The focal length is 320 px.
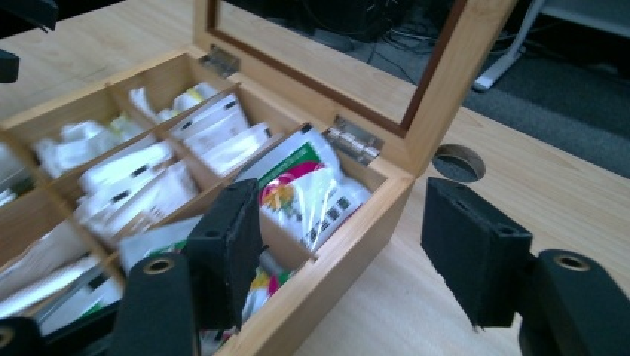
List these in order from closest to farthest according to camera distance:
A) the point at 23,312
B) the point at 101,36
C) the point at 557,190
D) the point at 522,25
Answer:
the point at 23,312 → the point at 557,190 → the point at 101,36 → the point at 522,25

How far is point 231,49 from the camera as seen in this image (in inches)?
10.09

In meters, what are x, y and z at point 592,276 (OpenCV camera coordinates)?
(0.052, 0.018, 0.060)

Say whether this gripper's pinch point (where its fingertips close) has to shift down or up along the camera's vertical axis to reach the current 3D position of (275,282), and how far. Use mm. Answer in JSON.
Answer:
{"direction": "down", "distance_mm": 42}

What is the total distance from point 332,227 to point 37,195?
0.166 meters

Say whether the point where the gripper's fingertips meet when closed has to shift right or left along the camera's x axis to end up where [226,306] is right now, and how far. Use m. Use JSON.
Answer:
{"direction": "left", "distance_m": 0.028}

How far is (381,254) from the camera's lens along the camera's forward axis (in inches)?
9.47

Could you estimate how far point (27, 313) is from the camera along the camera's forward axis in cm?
15.6

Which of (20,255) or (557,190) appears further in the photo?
(557,190)

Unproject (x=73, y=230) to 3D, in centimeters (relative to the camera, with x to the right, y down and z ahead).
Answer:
(-14.3, 3.1, 19.1)

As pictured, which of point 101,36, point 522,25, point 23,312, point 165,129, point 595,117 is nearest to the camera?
point 23,312

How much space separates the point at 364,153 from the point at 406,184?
0.109ft

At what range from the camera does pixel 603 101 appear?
58.06 inches

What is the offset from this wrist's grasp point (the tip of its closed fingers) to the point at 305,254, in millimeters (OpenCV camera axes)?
(-13, 31, 44)

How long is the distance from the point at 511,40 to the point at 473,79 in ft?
6.346

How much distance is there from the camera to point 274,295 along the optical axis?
143 mm

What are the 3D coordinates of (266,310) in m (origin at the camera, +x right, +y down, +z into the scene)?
(-0.021, 0.057, 0.139)

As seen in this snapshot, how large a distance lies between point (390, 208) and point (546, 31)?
202.9cm

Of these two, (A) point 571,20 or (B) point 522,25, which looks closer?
(A) point 571,20

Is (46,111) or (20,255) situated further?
(46,111)

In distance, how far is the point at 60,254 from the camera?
0.192 meters

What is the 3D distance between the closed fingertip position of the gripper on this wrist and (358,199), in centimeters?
9.3

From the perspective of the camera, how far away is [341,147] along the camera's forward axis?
20.9 cm

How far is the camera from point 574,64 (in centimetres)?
166.7

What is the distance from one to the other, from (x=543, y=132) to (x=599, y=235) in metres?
1.312

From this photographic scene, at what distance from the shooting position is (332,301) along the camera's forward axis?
0.200 metres
